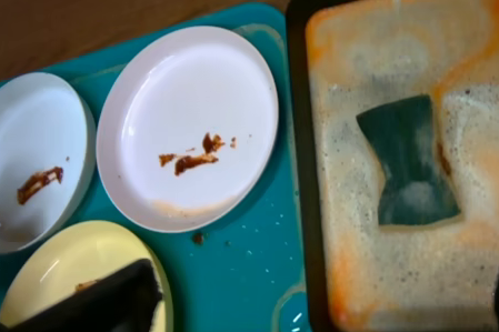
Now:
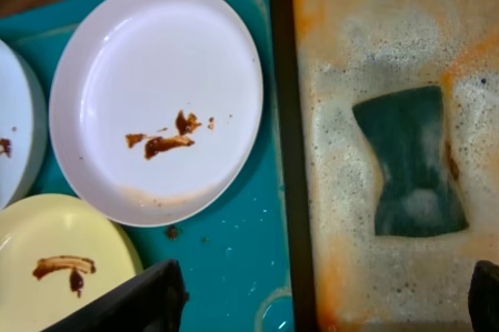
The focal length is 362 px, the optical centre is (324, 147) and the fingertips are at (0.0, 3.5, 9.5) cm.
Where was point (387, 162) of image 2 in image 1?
[387, 162]
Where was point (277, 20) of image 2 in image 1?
[292, 51]
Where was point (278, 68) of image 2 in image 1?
[293, 90]
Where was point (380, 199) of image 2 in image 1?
[382, 194]
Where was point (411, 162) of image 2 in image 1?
[407, 159]
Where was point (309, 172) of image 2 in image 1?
[320, 176]
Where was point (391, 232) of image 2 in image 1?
[393, 221]
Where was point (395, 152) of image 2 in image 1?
[393, 152]
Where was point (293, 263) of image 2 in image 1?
[308, 261]
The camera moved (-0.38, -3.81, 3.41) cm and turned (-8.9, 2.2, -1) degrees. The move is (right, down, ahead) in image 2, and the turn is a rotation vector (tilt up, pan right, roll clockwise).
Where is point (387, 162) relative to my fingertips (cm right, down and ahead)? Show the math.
In image 1: (387, 162)
Lens distortion: small
Without the rotation = (387, 162) rotated by (8.9, -2.2, 1) degrees = (373, 107)
Disparity in y = 107 − 162 = -55 px
Pixels from centre = 107 − 147 = -40 px
Depth = (focal length × move down − pixels from centre × move ahead) ÷ disparity = (362 × (-3.81) − (-40) × 3.41) ÷ (-55) = (-1379.22 − (-136.4)) ÷ (-55) = -1242.82 ÷ (-55) = 22.6 cm
Right of the camera = (x − centre x) × depth ÷ focal length = (387 − 324) × 22.6 ÷ 362 = 3.9 cm
Down from the camera = (y − centre y) × depth ÷ focal length = (162 − 147) × 22.6 ÷ 362 = 0.9 cm
From the fingertips = (right, down, depth) − fingertips = (3.9, 0.9, 22.6) − (0.0, 3.5, 9.5) = (3.9, -2.6, 13.1) cm
Would the fingertips close on that exact spot? no
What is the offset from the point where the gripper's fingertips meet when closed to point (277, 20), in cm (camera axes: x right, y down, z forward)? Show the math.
In image 1: (292, 51)
Lens distortion: small
Without the rotation = (292, 51) rotated by (8.9, -2.2, 1) degrees = (278, -14)
Disparity in y = -14 − 20 = -34 px
Pixels from centre = -14 − 147 = -161 px
Depth = (focal length × move down − pixels from centre × move ahead) ÷ disparity = (362 × (-3.81) − (-161) × 3.41) ÷ (-34) = (-1379.22 − (-549.01)) ÷ (-34) = -830.21 ÷ (-34) = 24.4 cm
Right of the camera = (x − centre x) × depth ÷ focal length = (277 − 324) × 24.4 ÷ 362 = -3.2 cm
Down from the camera = (y − centre y) × depth ÷ focal length = (20 − 147) × 24.4 ÷ 362 = -8.6 cm
From the fingertips = (right, down, depth) − fingertips = (-3.2, -8.6, 24.4) − (0.0, 3.5, 9.5) = (-3.2, -12.1, 14.9) cm
Would the fingertips close on that exact spot? no
